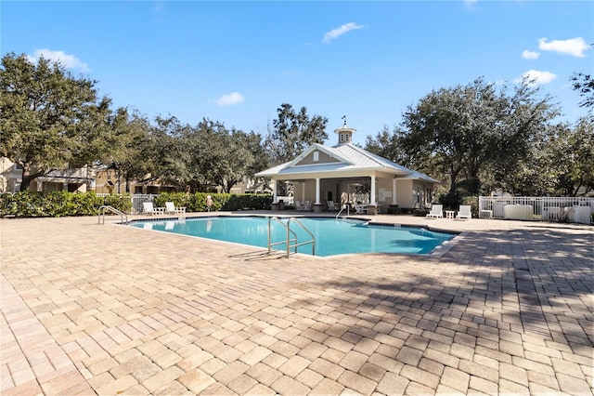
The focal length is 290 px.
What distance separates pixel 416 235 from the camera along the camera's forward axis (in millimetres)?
12062

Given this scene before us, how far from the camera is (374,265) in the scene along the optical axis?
5492mm

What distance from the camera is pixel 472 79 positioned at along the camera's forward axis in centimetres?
2323

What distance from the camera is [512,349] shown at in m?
2.46

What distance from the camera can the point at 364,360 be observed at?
2.30 m

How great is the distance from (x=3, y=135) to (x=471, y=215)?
84.5ft

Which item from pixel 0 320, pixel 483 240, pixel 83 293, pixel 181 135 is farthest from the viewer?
pixel 181 135

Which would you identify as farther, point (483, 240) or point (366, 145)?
point (366, 145)

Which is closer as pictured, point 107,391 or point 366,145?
point 107,391

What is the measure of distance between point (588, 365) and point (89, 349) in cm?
405

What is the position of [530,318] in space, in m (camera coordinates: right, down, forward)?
(2.49, 1.28, 3.10)

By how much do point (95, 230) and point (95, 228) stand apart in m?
0.72

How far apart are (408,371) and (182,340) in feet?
6.39

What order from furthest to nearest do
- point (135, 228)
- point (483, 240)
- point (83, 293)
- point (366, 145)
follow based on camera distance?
point (366, 145)
point (135, 228)
point (483, 240)
point (83, 293)

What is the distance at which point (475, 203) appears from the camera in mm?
18250

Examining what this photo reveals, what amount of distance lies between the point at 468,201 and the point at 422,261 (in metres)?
15.1

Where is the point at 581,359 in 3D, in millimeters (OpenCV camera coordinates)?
(2264, 1282, 2312)

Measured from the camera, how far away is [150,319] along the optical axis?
10.3ft

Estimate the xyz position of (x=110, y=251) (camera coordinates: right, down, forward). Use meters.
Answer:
(-4.40, 1.26, 6.86)

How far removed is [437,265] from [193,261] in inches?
187

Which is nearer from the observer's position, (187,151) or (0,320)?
(0,320)

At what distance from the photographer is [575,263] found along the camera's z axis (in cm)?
567

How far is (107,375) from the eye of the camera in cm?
217
